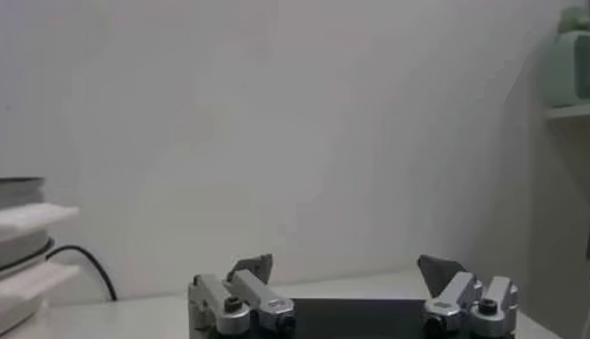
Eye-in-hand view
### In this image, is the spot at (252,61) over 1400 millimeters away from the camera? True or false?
False

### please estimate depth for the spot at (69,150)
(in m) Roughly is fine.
It's roughly 0.65 meters from the lens.

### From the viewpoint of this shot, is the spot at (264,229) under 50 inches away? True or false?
True

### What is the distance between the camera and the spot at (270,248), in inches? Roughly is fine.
Estimated at 27 inches.

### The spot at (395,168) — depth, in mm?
Roughly 699 millimeters.

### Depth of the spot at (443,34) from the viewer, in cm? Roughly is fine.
Estimated at 70 centimeters.

